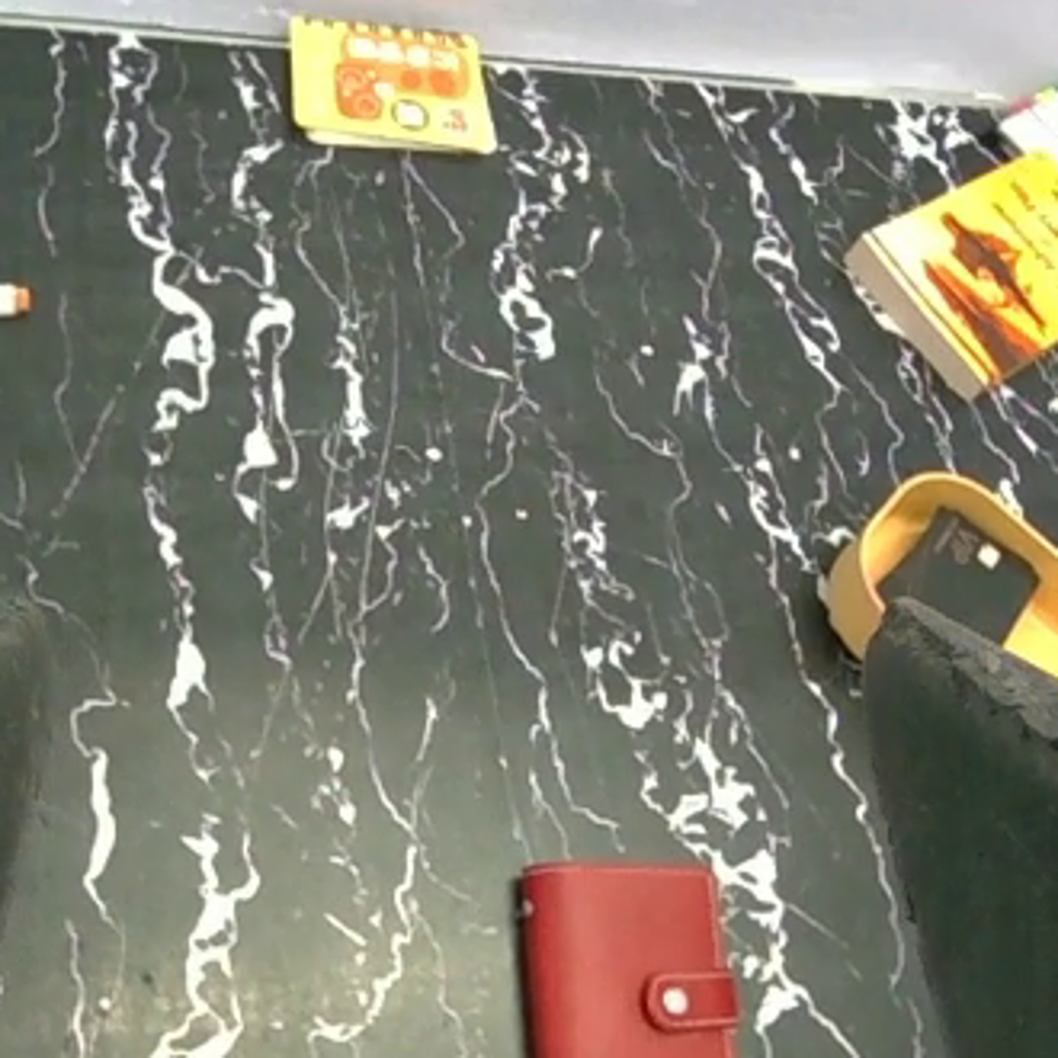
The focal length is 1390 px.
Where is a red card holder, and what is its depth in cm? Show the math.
Location: (629, 989)
Endpoints: (526, 1016), (737, 1005)
Apparent size = √((737 - 526)² + (1016 - 1005)²) = 211 px
Real size ≈ 8.1 cm
Distance from the camera = focal length × real size / apparent size = 1390 × 8.1 / 211 = 53.4 cm
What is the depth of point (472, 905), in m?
0.54
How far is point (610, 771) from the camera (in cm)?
58.0
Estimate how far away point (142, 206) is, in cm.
66.3
